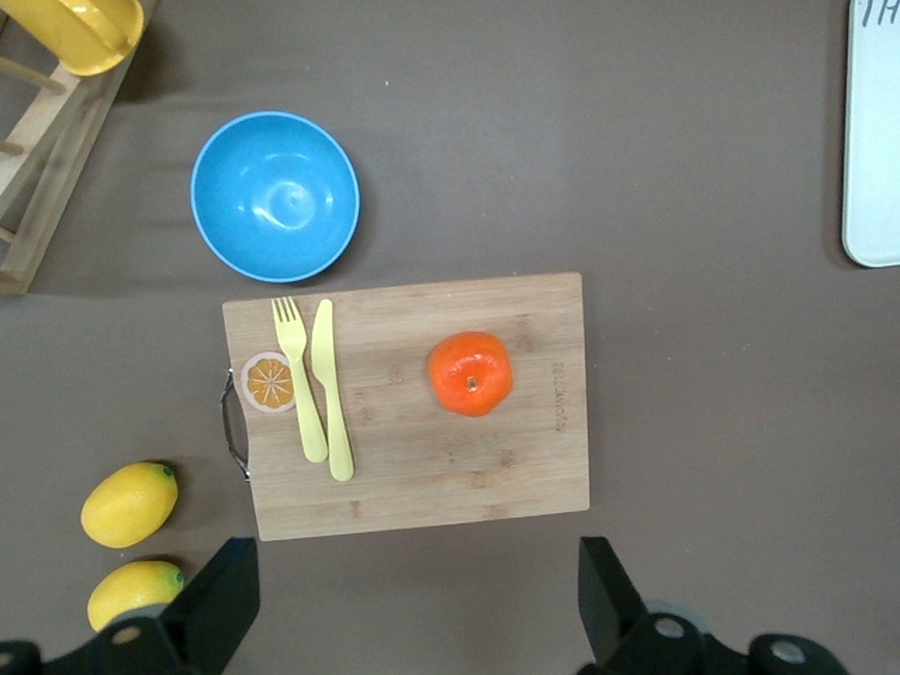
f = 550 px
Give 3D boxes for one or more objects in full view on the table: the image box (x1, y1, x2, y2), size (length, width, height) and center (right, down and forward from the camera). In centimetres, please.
1. blue bowl: [191, 111, 360, 283], [13.1, 12.9, 5.1], [-14.3, -11.7, 46.8] cm
2. yellow lemon: [80, 461, 179, 548], [7.7, 6.2, 5.6], [-28.8, 14.8, 50.3] cm

